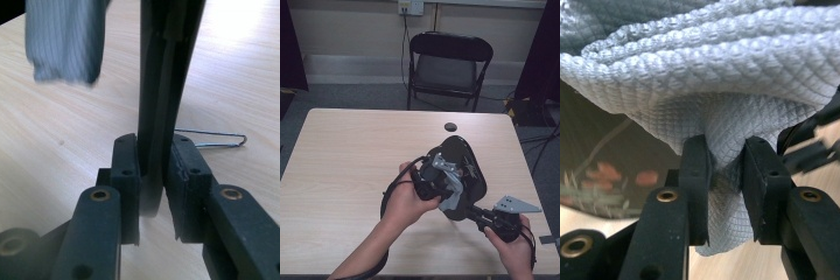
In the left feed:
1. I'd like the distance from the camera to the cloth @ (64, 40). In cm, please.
8.4
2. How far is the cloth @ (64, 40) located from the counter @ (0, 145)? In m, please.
0.222
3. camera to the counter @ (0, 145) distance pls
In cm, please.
26.4
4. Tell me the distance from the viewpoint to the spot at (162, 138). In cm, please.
8.7
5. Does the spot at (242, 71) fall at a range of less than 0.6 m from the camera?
Yes.
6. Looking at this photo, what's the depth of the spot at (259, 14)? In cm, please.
38.1
